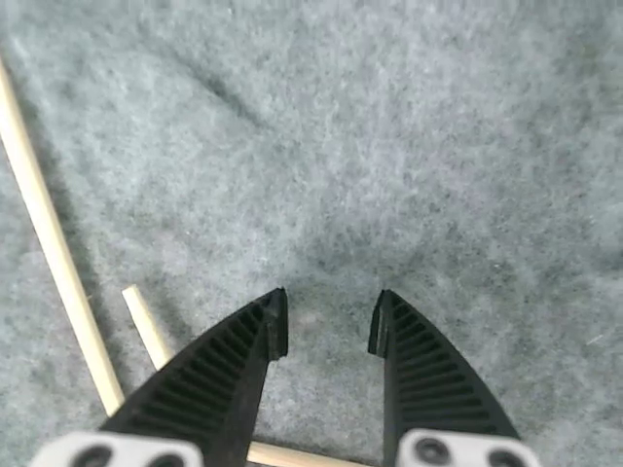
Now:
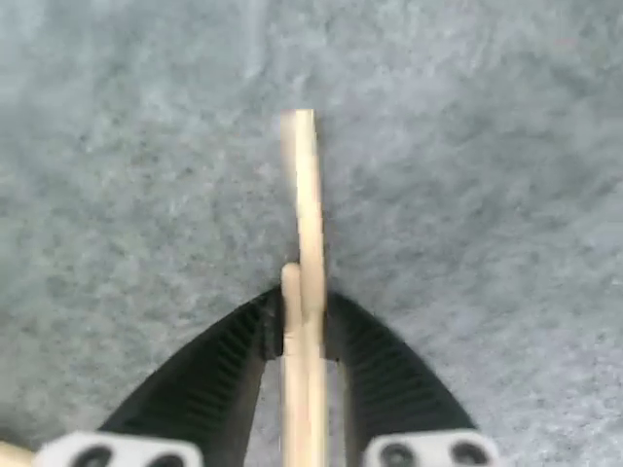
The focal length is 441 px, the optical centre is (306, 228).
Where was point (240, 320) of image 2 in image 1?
on the gripper
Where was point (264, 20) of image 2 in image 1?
out of view
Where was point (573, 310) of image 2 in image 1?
out of view
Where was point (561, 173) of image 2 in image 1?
out of view
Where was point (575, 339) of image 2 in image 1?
out of view
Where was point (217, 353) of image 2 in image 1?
on the gripper
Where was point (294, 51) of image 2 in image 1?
out of view
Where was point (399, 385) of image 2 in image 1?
on the gripper
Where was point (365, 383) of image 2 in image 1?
on the gripper
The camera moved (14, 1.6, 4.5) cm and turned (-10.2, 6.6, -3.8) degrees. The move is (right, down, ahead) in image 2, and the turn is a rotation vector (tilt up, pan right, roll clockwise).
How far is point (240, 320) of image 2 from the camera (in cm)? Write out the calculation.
In image 1: it moves with the camera, so can't triangulate
Estimated depth: about 11.1 cm
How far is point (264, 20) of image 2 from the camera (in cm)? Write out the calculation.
In image 1: out of view, so can't triangulate
Estimated depth: about 10.3 cm
